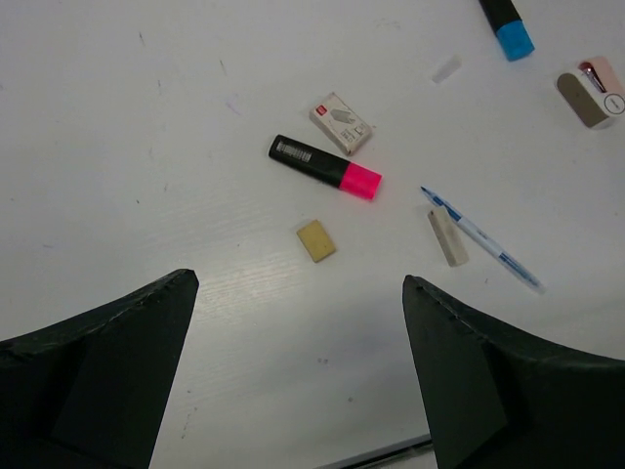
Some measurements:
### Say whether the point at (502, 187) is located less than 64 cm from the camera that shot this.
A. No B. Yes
B

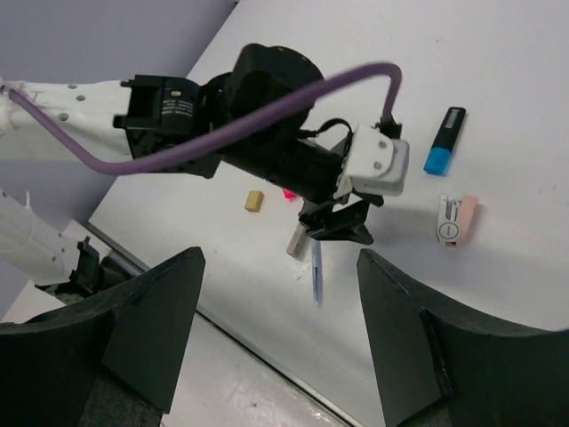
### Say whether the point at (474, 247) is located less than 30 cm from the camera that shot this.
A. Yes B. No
B

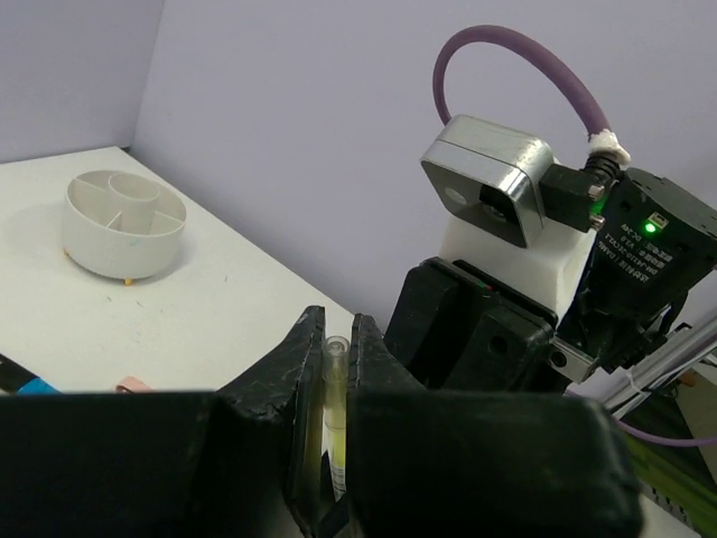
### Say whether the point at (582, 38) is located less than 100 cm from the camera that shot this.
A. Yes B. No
A

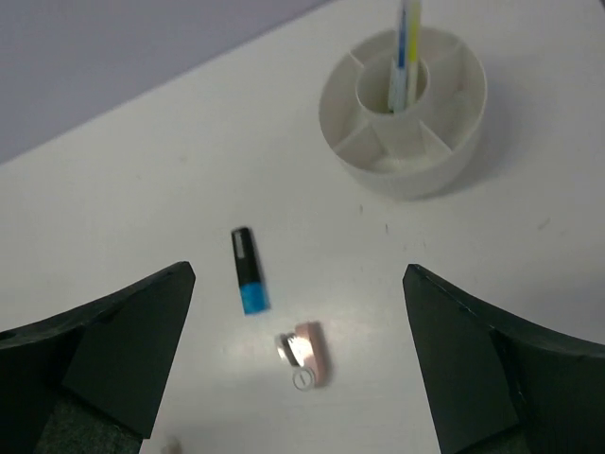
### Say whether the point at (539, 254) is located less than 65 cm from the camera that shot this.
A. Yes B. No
A

